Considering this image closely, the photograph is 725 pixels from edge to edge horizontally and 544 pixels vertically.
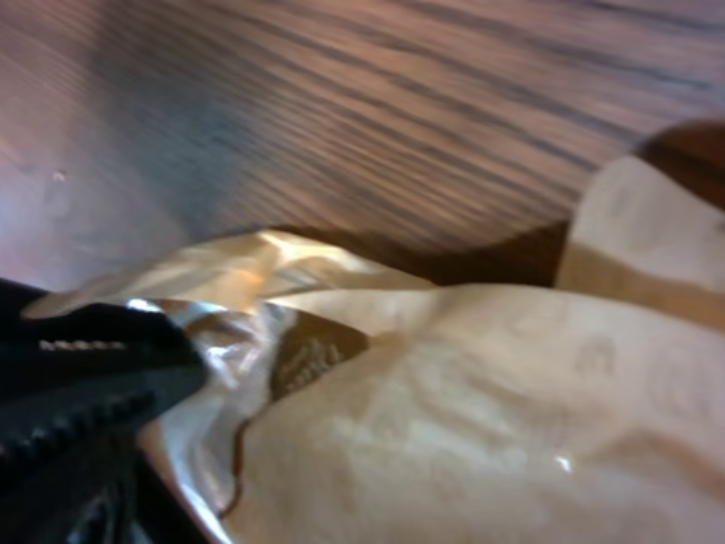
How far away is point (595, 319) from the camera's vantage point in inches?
2.84

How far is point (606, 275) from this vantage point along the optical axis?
0.244 feet

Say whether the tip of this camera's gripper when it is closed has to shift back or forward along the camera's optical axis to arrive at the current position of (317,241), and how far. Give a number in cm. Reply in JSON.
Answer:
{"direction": "forward", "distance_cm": 2.9}

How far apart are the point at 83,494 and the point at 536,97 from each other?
0.299 ft

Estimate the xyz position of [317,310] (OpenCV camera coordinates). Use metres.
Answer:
(-0.010, 0.009, 0.112)

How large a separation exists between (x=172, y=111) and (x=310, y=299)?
8.2 cm

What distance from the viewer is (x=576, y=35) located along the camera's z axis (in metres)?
0.07

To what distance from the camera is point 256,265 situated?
0.13m

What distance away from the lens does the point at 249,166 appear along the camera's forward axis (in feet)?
0.43

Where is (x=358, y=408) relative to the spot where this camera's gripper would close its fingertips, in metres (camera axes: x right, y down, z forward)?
(0.006, -0.007, 0.003)

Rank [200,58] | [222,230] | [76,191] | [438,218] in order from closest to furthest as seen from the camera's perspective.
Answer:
[438,218], [200,58], [222,230], [76,191]

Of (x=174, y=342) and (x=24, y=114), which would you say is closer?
(x=174, y=342)

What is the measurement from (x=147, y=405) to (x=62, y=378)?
0.03 m

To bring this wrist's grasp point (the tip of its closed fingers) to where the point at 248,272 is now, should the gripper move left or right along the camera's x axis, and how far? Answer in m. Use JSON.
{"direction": "left", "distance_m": 0.023}

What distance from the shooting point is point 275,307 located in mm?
120

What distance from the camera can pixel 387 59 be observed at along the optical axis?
0.09 meters

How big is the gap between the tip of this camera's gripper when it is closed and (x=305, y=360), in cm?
3.0

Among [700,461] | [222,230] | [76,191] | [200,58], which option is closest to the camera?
[700,461]

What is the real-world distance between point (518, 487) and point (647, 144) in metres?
0.06

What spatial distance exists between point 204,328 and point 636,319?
0.11m

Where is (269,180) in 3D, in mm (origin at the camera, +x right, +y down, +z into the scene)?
(-25, -24, 129)

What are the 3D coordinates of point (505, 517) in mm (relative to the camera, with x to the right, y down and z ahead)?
(23, 40, 81)

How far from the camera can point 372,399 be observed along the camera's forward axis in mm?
96

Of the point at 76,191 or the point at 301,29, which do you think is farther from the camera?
the point at 76,191

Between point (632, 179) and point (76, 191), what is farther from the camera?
point (76, 191)

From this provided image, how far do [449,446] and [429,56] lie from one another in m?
0.07

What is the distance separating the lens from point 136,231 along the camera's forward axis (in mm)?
205
